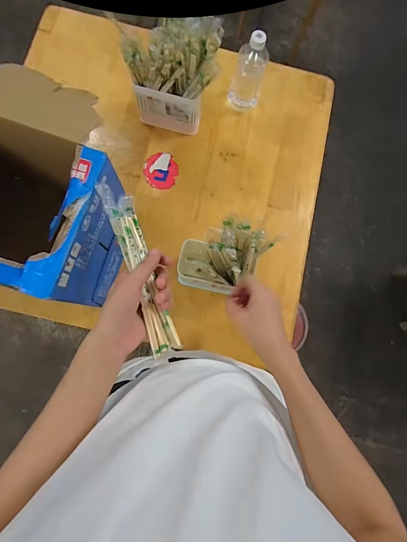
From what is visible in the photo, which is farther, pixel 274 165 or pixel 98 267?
pixel 274 165

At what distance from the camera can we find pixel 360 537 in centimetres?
32.9

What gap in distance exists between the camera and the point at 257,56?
0.66 m

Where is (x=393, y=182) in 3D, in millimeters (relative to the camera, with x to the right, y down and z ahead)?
(928, -431, 1520)

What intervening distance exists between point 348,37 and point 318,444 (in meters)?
1.99

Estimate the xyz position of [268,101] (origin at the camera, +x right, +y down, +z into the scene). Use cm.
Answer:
(16.4, -43.2, 79.2)

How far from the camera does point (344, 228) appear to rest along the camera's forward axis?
1424mm

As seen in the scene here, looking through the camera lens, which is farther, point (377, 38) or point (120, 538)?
point (377, 38)

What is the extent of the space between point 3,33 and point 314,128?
5.708 ft

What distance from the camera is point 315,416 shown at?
0.41 meters

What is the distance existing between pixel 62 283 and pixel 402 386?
152.3cm

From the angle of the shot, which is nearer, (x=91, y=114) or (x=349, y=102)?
(x=91, y=114)

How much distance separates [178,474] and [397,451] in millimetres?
1564

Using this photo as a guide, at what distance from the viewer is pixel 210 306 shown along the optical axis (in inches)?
27.88

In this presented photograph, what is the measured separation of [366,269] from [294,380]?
1.26 meters

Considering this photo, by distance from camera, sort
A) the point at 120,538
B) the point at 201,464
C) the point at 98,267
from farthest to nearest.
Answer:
1. the point at 98,267
2. the point at 201,464
3. the point at 120,538

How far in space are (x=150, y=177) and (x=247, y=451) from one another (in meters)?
0.62

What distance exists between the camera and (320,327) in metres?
1.47

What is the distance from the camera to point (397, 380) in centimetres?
139.6

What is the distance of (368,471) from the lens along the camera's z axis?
1.222 ft

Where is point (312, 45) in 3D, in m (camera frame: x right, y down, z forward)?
(0.603, -1.244, 1.722)

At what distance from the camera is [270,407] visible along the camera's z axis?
0.44 meters

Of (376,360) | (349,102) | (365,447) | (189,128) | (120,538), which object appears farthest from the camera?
(349,102)
